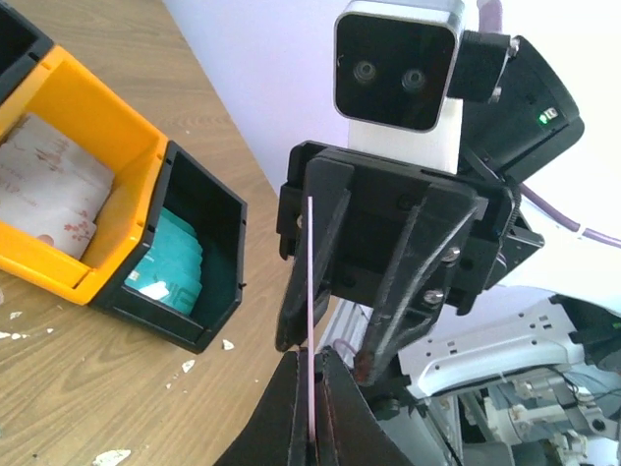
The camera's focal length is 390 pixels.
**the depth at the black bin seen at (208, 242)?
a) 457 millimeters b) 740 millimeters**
a

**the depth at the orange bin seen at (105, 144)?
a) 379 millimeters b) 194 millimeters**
a

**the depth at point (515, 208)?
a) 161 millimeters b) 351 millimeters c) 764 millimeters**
a

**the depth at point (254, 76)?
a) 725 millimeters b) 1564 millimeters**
a

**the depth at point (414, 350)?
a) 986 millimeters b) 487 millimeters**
b

